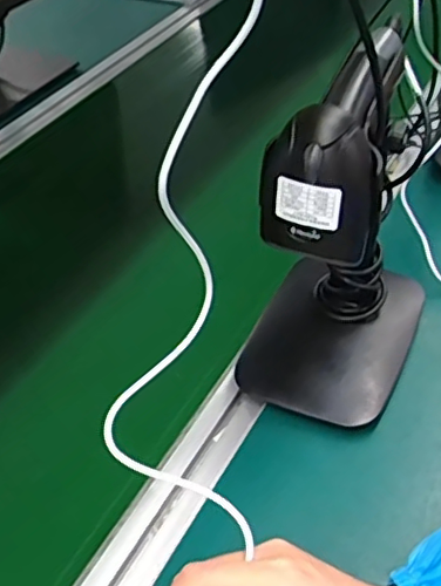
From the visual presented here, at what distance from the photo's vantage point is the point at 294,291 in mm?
575

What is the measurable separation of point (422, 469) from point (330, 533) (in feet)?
0.270

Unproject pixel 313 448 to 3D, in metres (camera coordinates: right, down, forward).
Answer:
(0.069, 0.115, 0.492)

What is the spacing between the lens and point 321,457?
0.486m

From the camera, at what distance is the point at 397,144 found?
18.15 inches

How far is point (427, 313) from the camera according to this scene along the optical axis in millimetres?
581

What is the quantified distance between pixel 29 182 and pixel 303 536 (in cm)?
60.3

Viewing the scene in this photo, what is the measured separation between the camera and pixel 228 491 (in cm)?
48.1

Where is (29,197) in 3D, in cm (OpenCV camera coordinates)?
(-24.1, -12.0, 88.9)

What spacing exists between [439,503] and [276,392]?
144 mm

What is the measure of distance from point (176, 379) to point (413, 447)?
7.56 inches

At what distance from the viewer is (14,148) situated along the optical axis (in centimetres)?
87.2

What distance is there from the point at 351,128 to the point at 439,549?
0.240 m

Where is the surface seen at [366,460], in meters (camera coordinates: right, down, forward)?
(0.105, 0.120, 0.478)

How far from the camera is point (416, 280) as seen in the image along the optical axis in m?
0.603

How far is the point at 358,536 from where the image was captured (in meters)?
0.444

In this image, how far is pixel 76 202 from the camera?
3.021ft

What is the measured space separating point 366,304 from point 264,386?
0.115 metres
